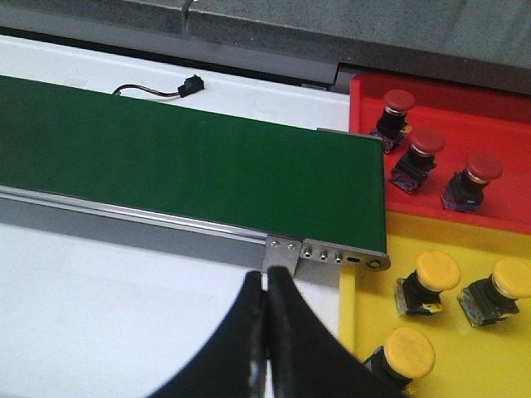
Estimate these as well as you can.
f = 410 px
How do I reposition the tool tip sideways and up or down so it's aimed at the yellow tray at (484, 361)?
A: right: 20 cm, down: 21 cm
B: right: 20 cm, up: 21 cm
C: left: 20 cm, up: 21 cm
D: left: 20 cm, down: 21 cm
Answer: A
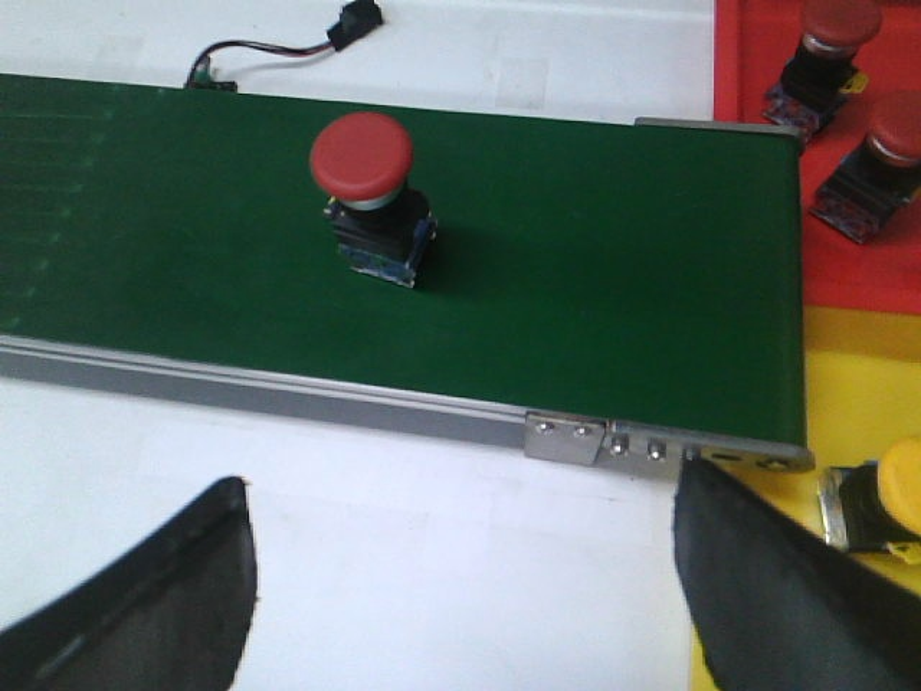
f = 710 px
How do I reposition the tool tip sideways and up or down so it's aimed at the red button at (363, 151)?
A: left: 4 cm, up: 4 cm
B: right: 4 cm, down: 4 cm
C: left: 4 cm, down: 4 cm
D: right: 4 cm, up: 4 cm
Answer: A
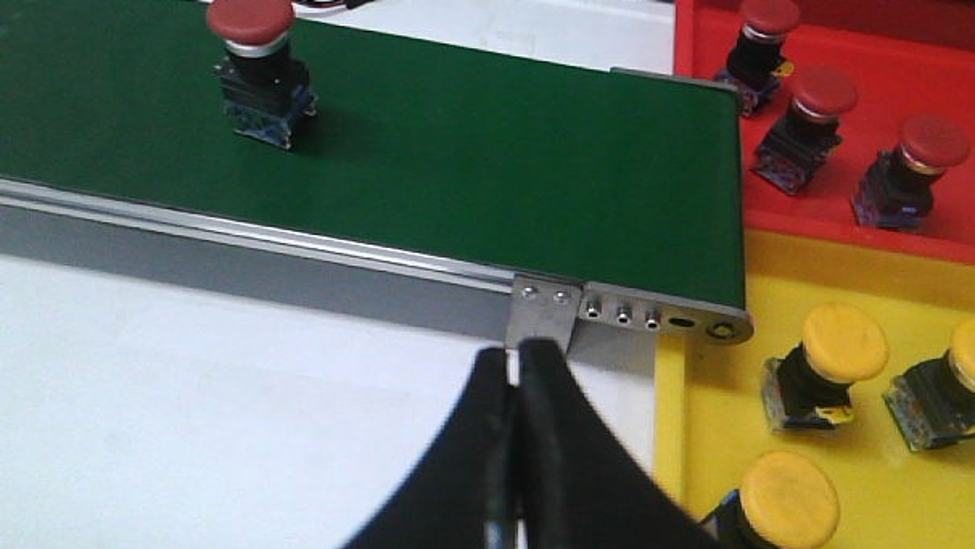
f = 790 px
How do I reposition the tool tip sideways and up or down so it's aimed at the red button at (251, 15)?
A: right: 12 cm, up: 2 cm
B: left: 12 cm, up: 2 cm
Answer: B
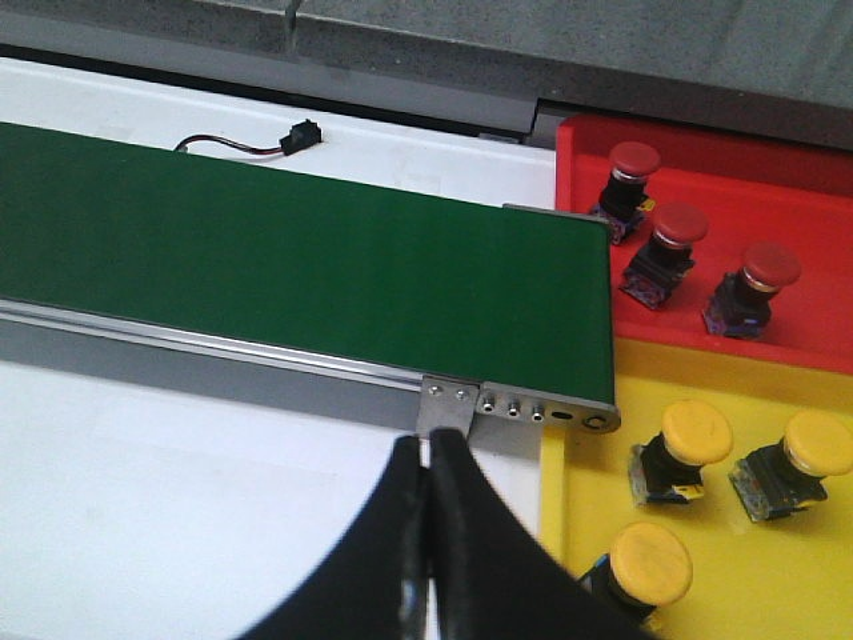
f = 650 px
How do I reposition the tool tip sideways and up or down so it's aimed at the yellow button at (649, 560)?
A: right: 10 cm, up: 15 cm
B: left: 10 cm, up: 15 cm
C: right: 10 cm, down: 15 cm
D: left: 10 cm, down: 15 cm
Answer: C
